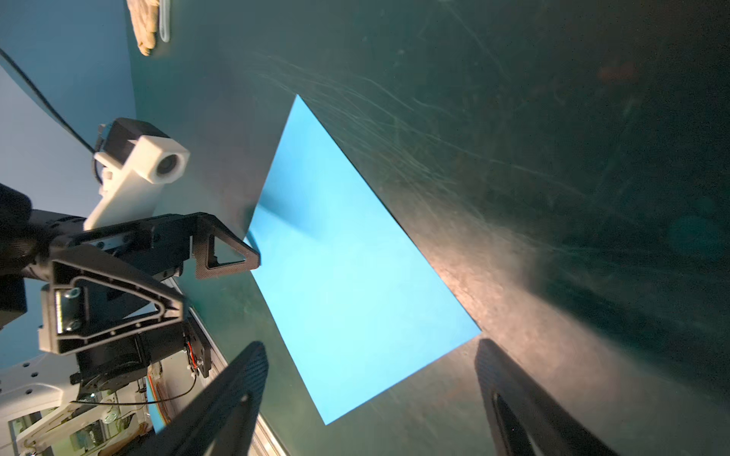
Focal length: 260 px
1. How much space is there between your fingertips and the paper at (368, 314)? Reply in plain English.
Measured at the fingertips, my distance to the paper at (368, 314) is 3.4 inches.
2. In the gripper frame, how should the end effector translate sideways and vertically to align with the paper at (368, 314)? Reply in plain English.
Aligning the claw with the paper at (368, 314) in gripper coordinates takes 0.1 inches to the right and 2.0 inches down.
